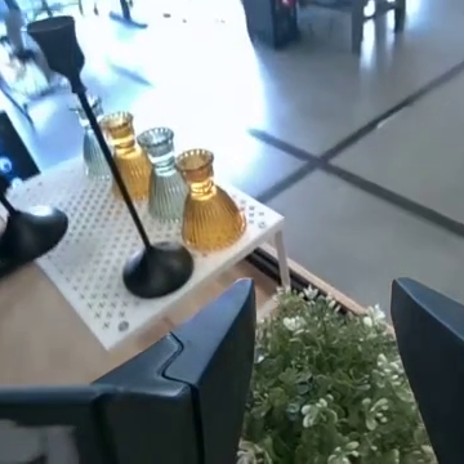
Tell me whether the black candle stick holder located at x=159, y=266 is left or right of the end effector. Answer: Left
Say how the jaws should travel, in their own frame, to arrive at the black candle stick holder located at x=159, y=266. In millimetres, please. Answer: 138 mm left, then 115 mm down, then 263 mm forward
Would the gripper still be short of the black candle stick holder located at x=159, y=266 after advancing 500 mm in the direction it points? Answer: No
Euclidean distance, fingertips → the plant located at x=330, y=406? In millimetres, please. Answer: Approximately 152 mm
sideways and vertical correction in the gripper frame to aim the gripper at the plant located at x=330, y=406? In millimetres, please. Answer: 10 mm right, then 121 mm down
